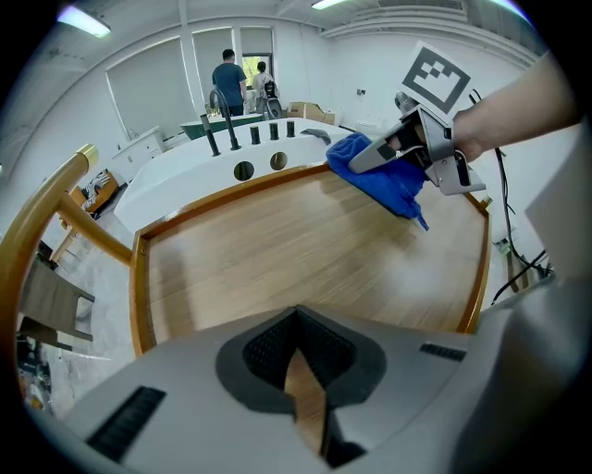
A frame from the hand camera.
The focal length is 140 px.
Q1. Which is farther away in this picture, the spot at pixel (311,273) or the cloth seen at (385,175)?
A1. The cloth seen at (385,175).

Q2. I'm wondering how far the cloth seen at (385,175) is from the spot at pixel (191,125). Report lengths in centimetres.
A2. 243.6 centimetres.

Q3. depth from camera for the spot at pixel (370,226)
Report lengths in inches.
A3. 6.2 inches.

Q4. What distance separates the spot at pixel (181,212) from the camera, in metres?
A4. 0.145 metres.

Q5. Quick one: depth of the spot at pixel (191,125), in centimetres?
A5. 134.4 centimetres.

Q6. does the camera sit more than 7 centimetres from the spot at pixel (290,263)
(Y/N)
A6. Y.

